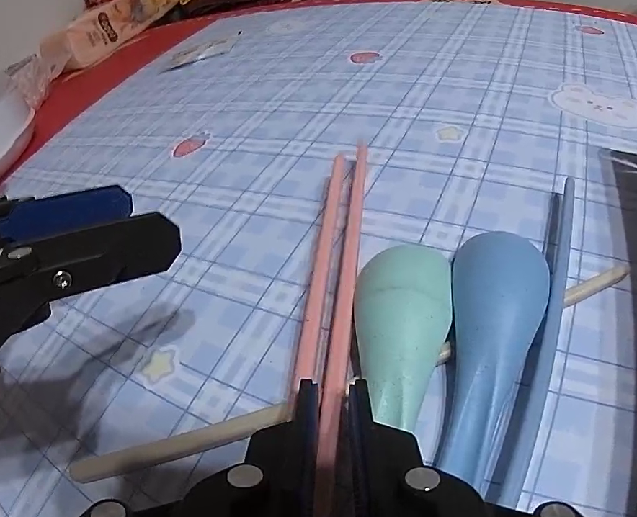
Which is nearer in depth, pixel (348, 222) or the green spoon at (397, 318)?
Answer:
the green spoon at (397, 318)
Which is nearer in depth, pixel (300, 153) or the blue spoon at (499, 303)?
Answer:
the blue spoon at (499, 303)
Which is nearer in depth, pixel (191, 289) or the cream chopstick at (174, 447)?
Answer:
the cream chopstick at (174, 447)
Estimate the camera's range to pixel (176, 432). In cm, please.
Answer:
14.4 cm
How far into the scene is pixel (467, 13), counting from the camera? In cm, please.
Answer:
38.9 cm
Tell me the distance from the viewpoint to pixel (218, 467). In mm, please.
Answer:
132 mm
